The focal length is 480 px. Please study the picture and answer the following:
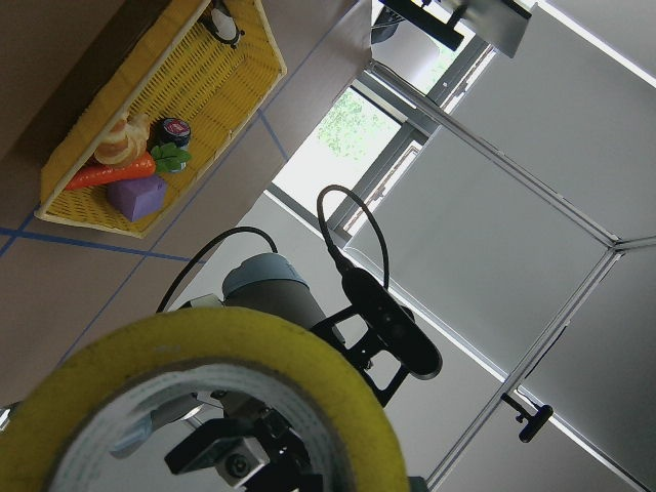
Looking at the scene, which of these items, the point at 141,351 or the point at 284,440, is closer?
the point at 141,351

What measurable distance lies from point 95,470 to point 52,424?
2.0cm

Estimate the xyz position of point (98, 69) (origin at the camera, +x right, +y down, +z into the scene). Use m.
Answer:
(-0.276, -0.215, 0.571)

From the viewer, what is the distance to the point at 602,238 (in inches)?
53.16

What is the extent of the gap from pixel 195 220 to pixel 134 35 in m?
0.603

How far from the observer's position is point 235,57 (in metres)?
0.794

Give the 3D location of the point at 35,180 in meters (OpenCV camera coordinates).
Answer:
(-0.374, -0.086, 0.606)

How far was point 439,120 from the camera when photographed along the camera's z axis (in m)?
1.402

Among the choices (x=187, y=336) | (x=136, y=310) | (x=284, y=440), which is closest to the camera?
(x=187, y=336)

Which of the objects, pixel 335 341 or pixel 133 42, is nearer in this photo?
pixel 335 341

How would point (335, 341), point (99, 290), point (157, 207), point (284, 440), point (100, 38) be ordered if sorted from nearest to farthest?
point (284, 440), point (335, 341), point (100, 38), point (157, 207), point (99, 290)

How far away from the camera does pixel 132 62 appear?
57.9 centimetres

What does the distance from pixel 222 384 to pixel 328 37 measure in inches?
42.75

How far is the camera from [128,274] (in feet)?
3.417

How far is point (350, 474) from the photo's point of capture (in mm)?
130

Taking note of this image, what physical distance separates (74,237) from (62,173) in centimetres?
23.9

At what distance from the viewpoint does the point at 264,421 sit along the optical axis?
0.248 meters

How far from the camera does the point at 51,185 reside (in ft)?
1.838

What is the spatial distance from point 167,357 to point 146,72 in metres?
0.539

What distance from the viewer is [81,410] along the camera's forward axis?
96 millimetres

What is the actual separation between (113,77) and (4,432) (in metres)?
0.584

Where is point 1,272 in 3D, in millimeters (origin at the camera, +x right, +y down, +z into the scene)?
(-463, 34, 671)
